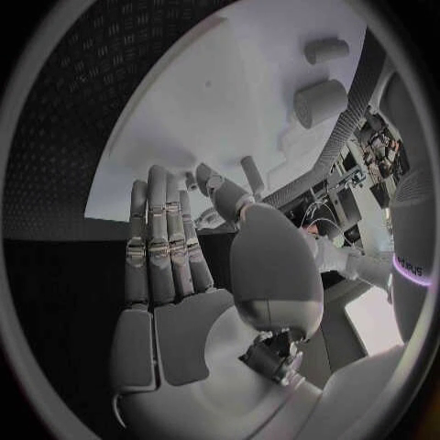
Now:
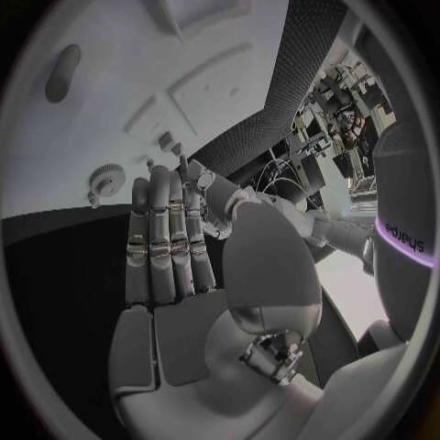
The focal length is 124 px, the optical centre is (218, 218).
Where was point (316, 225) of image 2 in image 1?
[350, 260]
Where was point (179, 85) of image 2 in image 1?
[273, 170]
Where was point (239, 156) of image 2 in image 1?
[287, 197]
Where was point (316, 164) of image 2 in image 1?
[353, 197]
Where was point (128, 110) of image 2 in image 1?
[246, 182]
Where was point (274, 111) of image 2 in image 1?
[318, 167]
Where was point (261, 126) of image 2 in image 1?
[307, 177]
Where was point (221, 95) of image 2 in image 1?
[290, 171]
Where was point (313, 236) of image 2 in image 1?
[346, 271]
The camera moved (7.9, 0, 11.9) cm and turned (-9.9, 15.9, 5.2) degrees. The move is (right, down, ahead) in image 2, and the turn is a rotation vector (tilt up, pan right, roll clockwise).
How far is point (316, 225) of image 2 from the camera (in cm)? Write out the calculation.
In image 1: (350, 260)
Lens distortion: too large to triangulate
Depth by eye ≈ 38.9 cm
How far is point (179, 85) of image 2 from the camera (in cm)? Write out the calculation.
In image 1: (273, 170)
Lens distortion: too large to triangulate
Depth by eye ≈ 10.4 cm
